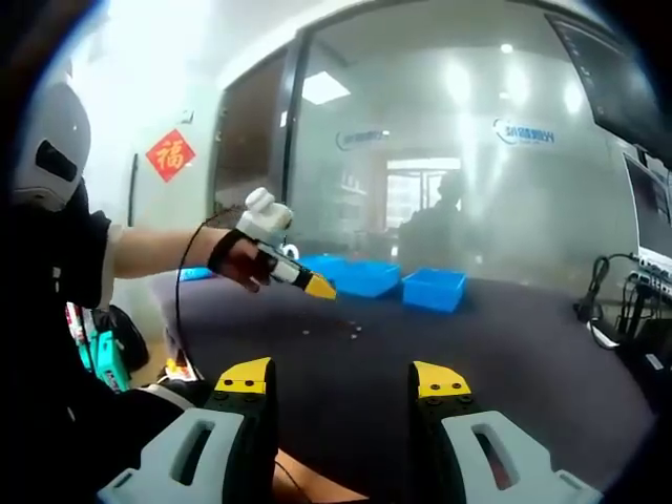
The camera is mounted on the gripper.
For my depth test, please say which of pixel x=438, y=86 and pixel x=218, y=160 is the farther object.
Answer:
Pixel x=218, y=160.
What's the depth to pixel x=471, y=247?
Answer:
26 inches.
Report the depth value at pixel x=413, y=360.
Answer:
9 inches.
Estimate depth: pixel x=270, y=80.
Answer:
43 inches.
